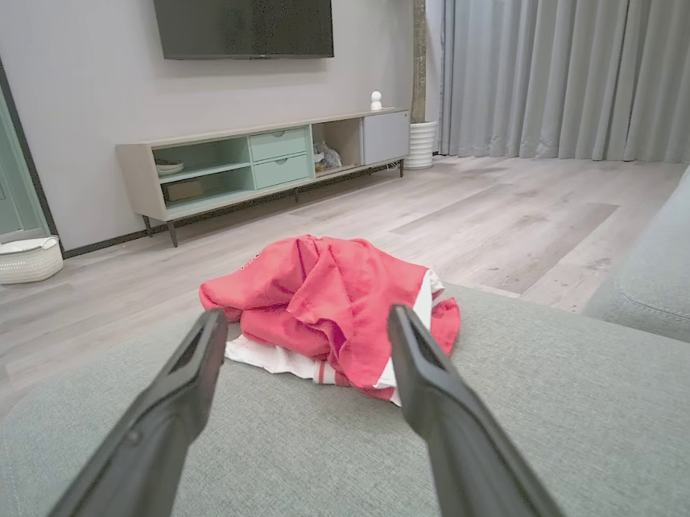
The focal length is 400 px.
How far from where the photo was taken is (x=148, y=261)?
178.0 centimetres

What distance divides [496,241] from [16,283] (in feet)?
6.973

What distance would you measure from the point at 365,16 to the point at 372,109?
674 millimetres

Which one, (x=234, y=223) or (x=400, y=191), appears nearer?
(x=234, y=223)

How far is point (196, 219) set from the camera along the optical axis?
2.406 metres

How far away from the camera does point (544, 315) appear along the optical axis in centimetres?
41.5

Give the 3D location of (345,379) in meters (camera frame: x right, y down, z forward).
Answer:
(0.000, 0.096, 0.308)

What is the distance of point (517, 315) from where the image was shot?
1.357 ft

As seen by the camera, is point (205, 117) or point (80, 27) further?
point (205, 117)

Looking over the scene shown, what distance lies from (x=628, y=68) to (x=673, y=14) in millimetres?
372

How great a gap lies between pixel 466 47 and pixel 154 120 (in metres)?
2.793

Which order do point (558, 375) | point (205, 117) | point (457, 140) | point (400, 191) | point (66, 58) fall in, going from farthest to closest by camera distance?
point (457, 140)
point (400, 191)
point (205, 117)
point (66, 58)
point (558, 375)

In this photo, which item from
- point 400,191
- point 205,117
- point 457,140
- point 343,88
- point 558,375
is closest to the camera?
point 558,375

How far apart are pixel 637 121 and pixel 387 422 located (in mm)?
3609

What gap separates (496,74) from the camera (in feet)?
11.706

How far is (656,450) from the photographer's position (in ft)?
0.783

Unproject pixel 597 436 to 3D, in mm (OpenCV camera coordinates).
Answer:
(155, 110, 251)

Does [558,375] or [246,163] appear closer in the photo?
[558,375]

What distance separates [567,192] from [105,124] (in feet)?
8.221

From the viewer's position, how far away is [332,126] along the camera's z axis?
113.91 inches

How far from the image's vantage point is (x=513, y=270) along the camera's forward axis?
56.55 inches

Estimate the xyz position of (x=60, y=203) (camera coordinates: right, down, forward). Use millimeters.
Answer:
(-1393, -278, 1831)

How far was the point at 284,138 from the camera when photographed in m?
2.301
